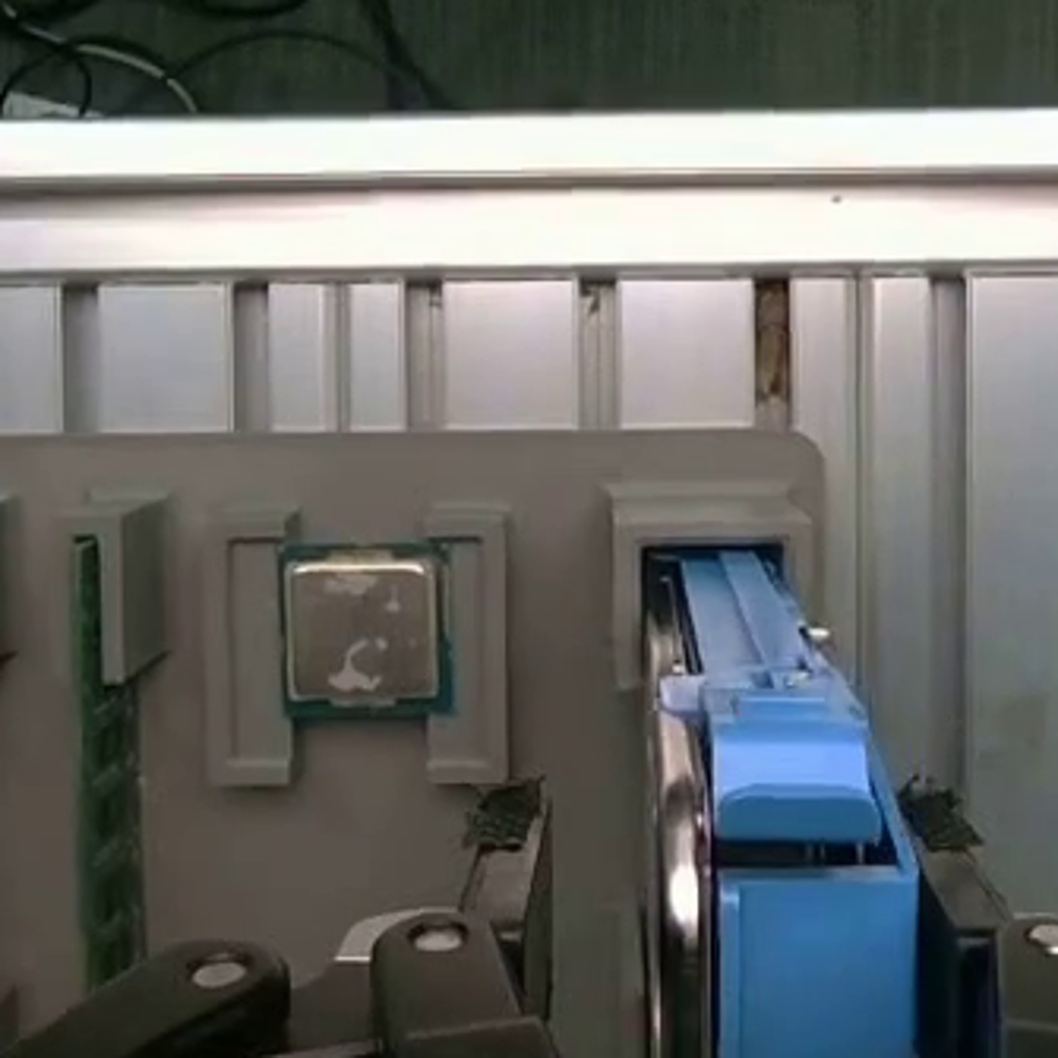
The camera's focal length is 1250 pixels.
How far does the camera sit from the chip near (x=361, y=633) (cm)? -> Maybe 26.7 cm.
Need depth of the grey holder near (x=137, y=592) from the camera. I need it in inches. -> The depth is 10.4 in.
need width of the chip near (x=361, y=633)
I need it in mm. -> Something like 35 mm.
